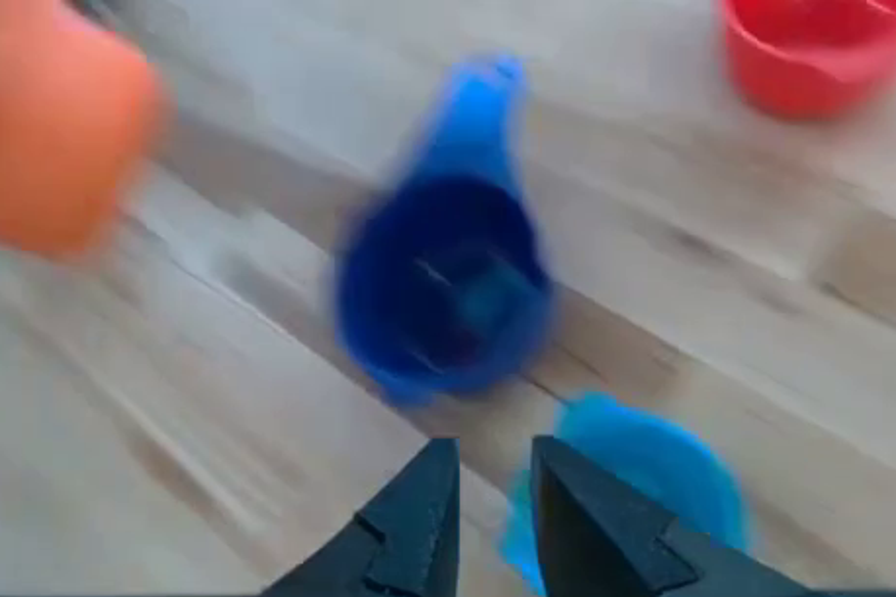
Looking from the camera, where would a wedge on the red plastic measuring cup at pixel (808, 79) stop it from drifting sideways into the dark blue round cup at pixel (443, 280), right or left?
left
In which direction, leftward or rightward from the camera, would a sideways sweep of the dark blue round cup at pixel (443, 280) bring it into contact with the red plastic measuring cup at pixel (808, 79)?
rightward
